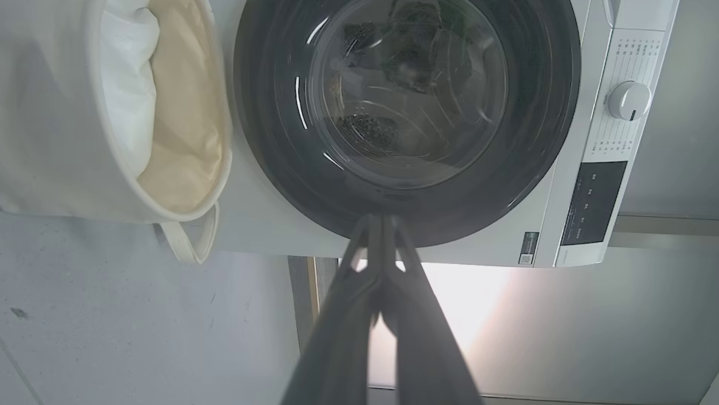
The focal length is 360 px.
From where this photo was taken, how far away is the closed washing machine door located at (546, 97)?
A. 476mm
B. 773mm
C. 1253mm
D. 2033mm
A. 476mm
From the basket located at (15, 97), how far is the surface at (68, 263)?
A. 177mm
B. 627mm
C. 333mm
C. 333mm
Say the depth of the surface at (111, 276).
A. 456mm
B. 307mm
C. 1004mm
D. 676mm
D. 676mm
